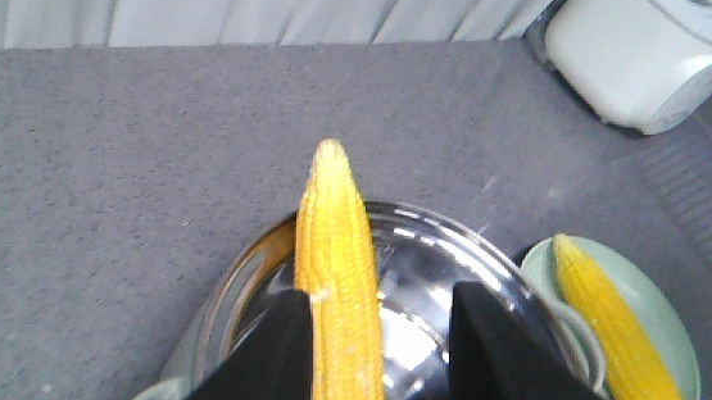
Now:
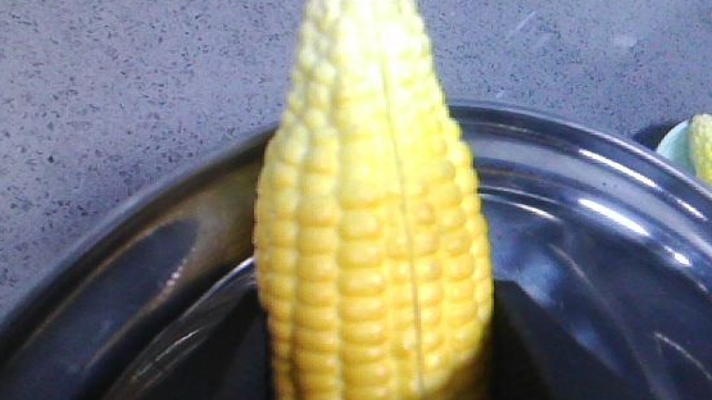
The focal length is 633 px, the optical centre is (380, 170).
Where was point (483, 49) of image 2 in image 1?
[434, 192]
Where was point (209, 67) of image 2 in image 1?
[282, 194]
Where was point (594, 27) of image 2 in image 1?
[509, 183]
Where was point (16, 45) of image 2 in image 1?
[197, 180]
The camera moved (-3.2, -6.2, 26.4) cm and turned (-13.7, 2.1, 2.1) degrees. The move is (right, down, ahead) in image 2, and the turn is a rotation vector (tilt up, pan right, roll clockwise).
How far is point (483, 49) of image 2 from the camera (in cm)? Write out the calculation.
Match in image 1: (434, 192)
Lens distortion: small
Corrected for the turn = (434, 192) rotated by (13.7, -2.1, -2.1) degrees = (409, 37)
Parallax in x = 409 - 483 = -74 px
Pixels from centre = 409 - 380 = 29 px
Depth = (focal length × move right - pixels from centre × move ahead) / parallax = (633 × (-3.2) - 29 × 26.4) / (-74) = (-2025.6 - 765.6) / (-74) = -2791.2 / (-74) = 37.7 cm
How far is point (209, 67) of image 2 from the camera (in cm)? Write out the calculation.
Match in image 1: (282, 194)
Lens distortion: small
Corrected for the turn = (282, 194) rotated by (13.7, -2.1, -2.1) degrees = (254, 45)
Parallax in x = 254 - 209 = 45 px
Pixels from centre = 254 - 380 = -126 px
Depth = (focal length × move right - pixels from centre × move ahead) / parallax = (633 × (-3.2) - (-126) × 26.4) / 45 = (-2025.6 - (-3326.4)) / 45 = 1300.8 / 45 = 28.9 cm
